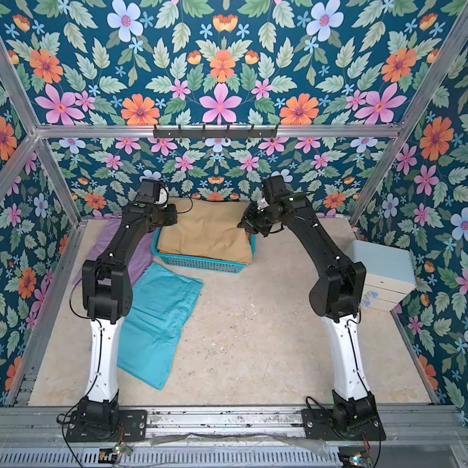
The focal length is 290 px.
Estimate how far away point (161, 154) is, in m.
1.042
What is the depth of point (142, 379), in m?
0.822
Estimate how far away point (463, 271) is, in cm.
76.5
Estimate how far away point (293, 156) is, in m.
1.048
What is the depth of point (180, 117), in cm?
93.2
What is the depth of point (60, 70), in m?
0.824
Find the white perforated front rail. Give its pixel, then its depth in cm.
(184, 457), 71.3 cm
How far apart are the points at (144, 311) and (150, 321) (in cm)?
4.3
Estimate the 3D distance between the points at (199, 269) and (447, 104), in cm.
87.1
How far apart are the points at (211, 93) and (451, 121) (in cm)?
66.4
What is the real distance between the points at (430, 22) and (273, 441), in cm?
113.7
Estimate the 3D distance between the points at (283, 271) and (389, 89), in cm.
64.7
